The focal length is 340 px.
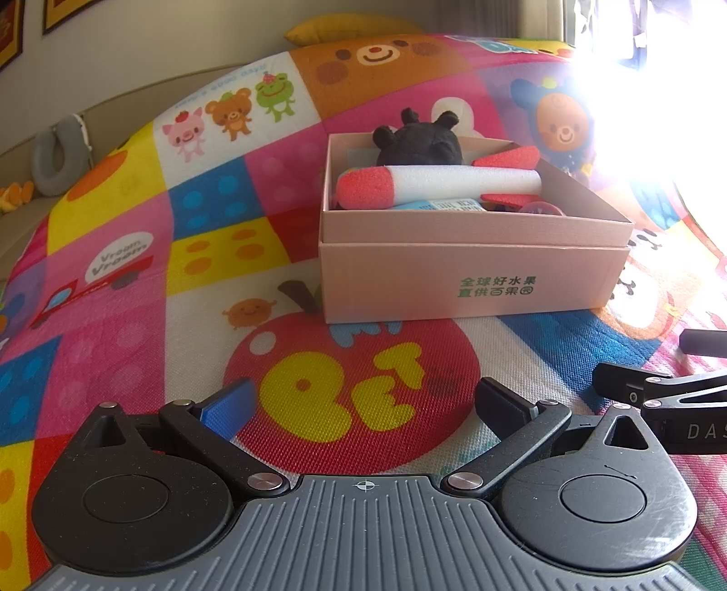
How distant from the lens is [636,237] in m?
0.309

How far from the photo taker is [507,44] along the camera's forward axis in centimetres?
36.6

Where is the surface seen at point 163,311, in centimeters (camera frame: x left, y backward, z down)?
(13.7, -20.5, 0.6)

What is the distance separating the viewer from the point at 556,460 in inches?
2.44

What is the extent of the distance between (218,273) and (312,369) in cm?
12.0

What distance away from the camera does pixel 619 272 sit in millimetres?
182

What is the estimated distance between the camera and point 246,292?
221 millimetres

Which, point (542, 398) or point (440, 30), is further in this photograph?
point (440, 30)

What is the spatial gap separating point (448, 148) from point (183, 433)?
0.254m

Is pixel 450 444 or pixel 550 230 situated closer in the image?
pixel 450 444

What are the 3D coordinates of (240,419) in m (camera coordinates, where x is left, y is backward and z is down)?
(0.048, -0.122, 0.046)

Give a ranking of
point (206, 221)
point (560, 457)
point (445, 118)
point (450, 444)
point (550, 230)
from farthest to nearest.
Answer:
point (206, 221), point (445, 118), point (550, 230), point (450, 444), point (560, 457)

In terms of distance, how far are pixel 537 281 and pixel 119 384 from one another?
0.827 feet

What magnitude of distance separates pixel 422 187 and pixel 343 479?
0.202m

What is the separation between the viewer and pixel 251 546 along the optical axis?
0.139ft

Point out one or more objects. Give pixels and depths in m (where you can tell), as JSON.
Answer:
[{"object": "yellow cushion", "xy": [345, 27], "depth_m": 0.713}, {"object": "grey neck pillow", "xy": [58, 154]}, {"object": "black plush toy", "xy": [418, 143], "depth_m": 0.251}, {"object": "pink cardboard box", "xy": [472, 282], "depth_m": 0.181}]

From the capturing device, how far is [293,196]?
0.342 metres

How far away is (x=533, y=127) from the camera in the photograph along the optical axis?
33.8 cm
